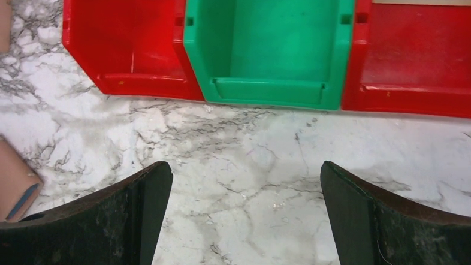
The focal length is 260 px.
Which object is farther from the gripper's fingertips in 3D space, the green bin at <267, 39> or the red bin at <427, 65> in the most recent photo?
The red bin.

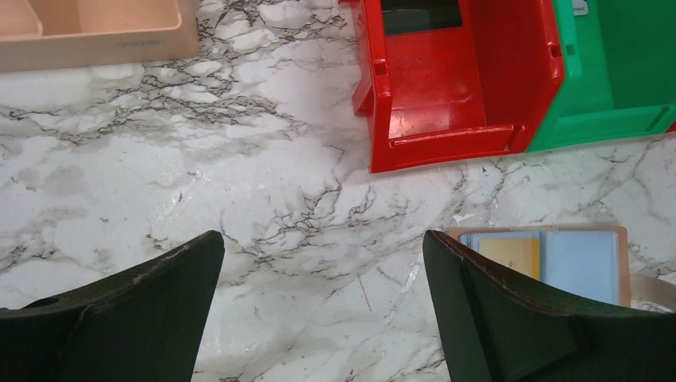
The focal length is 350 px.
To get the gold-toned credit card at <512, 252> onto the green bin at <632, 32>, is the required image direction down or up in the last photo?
Up.

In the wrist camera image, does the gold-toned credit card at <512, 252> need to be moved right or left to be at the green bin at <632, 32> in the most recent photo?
Right.

